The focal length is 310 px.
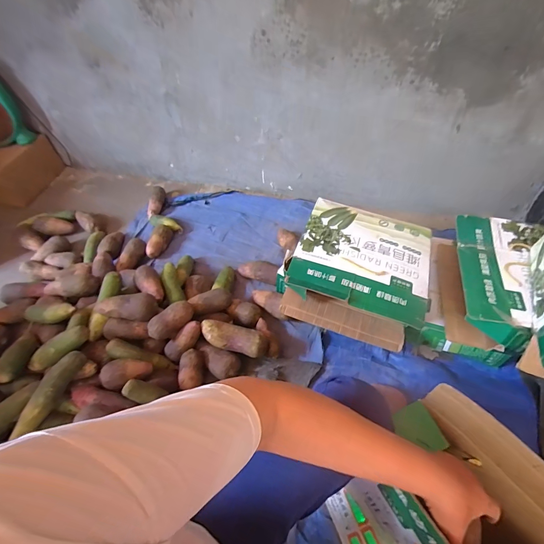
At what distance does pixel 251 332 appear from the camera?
34.74 inches

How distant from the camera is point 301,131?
1158mm

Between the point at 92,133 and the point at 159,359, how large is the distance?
1121 millimetres

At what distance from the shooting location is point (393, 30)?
2.868ft

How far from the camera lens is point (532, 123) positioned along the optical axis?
94.9cm

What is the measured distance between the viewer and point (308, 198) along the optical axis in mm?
1382

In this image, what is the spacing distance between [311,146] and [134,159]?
826mm

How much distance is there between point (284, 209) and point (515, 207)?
0.882 m

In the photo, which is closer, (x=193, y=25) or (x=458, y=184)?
(x=193, y=25)

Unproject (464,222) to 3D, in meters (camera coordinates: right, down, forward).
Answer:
(0.548, -0.140, 0.877)

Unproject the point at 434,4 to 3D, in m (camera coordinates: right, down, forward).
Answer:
(0.428, -0.705, 0.810)

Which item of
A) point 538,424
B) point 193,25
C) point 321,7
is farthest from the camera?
point 193,25

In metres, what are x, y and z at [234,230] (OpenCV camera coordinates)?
(-0.155, -0.173, 1.288)

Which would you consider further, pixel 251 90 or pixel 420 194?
pixel 420 194

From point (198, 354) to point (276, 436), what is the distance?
59.7 cm

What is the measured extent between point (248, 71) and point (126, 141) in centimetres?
66.3

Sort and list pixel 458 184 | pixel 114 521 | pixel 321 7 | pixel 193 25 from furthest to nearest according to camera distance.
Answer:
pixel 458 184
pixel 193 25
pixel 321 7
pixel 114 521

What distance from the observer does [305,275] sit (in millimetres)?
770

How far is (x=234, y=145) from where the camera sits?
1.291m

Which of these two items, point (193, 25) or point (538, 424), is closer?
point (538, 424)

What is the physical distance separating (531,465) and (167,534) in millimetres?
445

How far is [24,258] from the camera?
1181mm

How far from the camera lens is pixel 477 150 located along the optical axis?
3.425 feet
